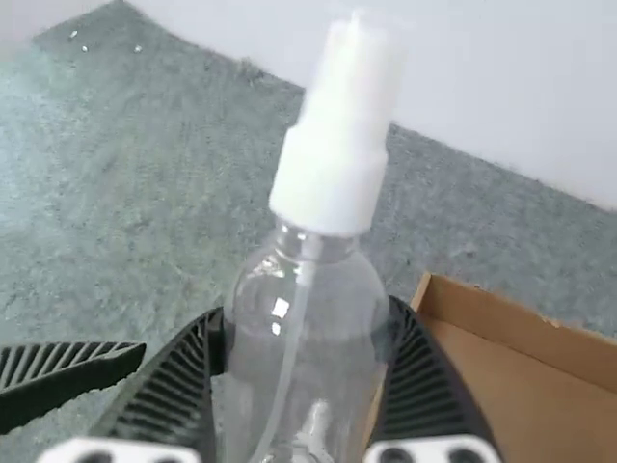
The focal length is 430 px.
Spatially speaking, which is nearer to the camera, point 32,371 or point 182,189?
point 32,371

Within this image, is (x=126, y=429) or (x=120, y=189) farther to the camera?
(x=120, y=189)

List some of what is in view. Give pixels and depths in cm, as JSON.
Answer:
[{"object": "cardboard box", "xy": [511, 348], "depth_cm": 37.3}, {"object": "capped bottle", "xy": [304, 309], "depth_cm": 11.1}]

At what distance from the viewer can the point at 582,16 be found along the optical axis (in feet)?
1.318

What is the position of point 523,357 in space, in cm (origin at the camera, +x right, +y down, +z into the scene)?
(17.5, 10.6, 36.9)

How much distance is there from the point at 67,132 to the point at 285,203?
49.6cm

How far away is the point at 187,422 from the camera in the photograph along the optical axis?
3.42 inches

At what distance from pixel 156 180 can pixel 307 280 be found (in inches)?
15.60

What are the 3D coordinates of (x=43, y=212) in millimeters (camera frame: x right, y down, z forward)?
(-269, -19, 430)

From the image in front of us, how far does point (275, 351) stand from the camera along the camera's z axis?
115 mm

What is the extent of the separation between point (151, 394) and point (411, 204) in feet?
1.389

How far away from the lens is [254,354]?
11.7 cm

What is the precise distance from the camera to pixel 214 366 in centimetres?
11.7

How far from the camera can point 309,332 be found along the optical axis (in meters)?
0.112

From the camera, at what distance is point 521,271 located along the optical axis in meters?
0.437

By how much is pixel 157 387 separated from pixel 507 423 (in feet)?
1.053

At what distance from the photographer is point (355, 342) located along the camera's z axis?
4.54 inches
